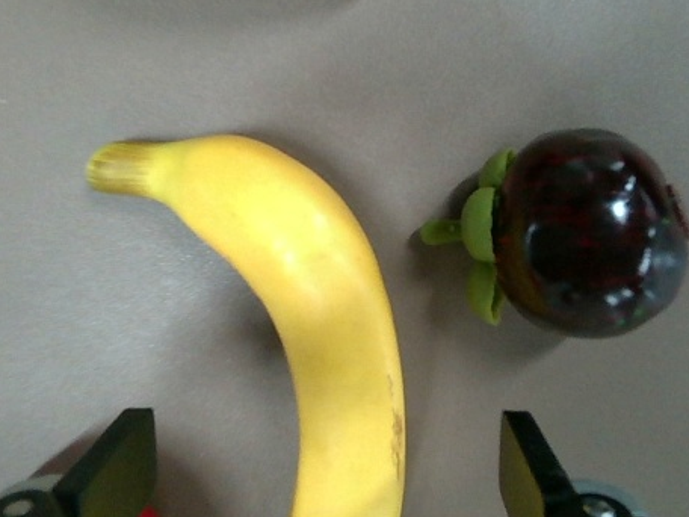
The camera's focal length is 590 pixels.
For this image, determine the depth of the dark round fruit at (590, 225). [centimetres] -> 15.3
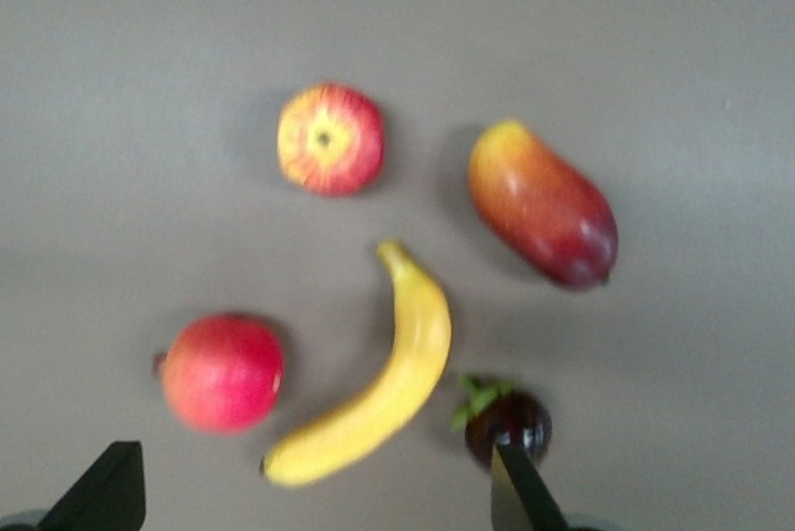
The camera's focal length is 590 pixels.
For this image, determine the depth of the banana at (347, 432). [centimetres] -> 40.6
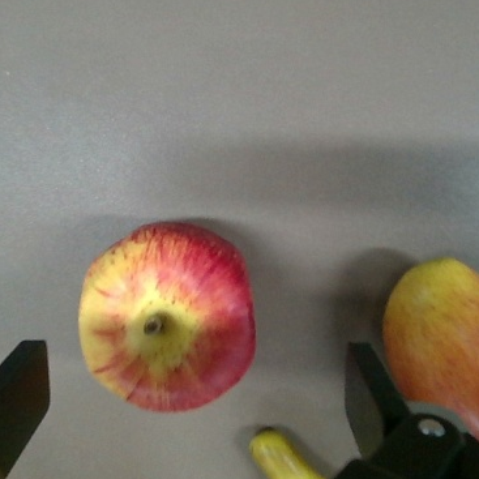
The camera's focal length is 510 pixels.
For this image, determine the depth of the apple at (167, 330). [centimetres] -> 18.1
